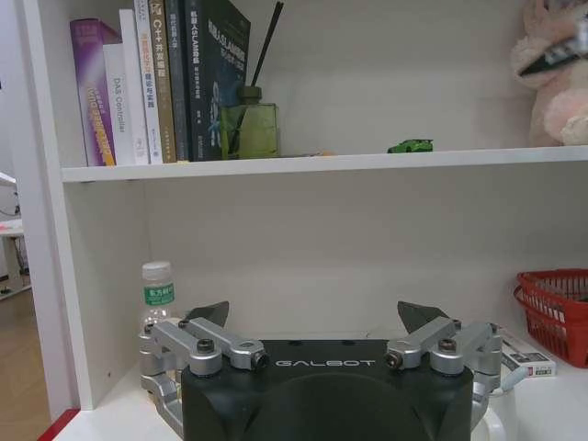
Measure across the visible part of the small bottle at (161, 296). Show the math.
True size ~ 4.2 cm
Edges: (144, 295), (174, 297)
Apparent size = sqrt((174 - 144)**2 + (297 - 295)**2) = 30 px
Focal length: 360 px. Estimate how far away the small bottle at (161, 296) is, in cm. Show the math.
Distance from the camera = focal length * true size / apparent size = 360 * 4.2 / 30 = 50.4 cm
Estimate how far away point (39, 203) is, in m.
0.726
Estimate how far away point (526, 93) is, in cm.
66.5
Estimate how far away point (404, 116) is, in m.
0.678
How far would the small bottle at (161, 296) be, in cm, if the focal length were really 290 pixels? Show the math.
Distance from the camera = focal length * true size / apparent size = 290 * 4.2 / 30 = 40.6 cm
